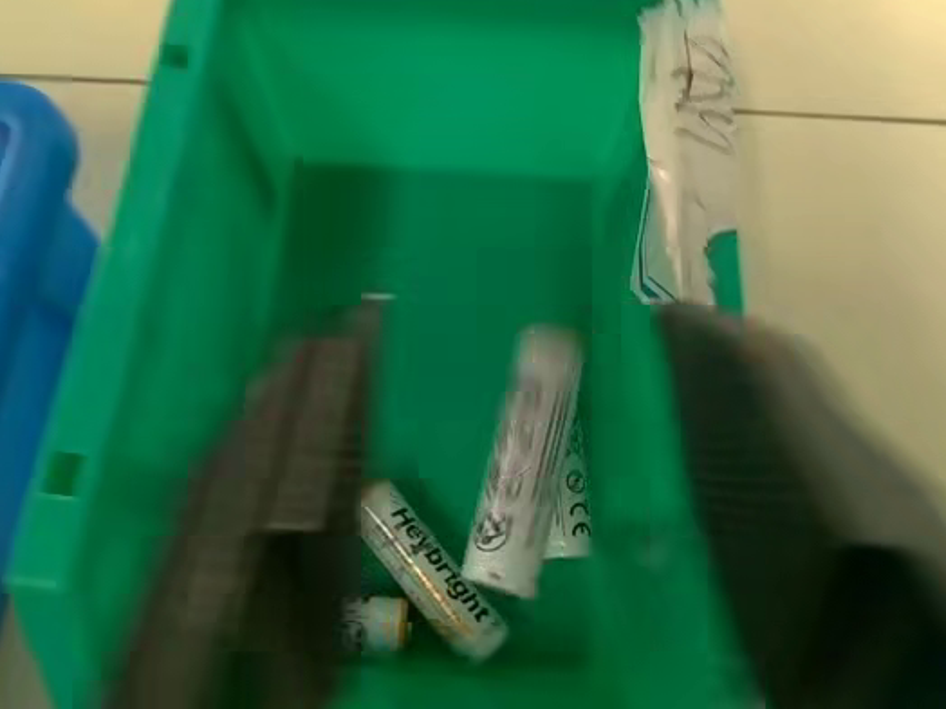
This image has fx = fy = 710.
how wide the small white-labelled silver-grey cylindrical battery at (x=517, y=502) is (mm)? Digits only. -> 20
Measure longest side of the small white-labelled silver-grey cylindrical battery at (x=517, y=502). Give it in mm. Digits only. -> 80
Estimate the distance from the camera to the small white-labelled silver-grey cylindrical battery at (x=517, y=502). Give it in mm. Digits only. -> 205
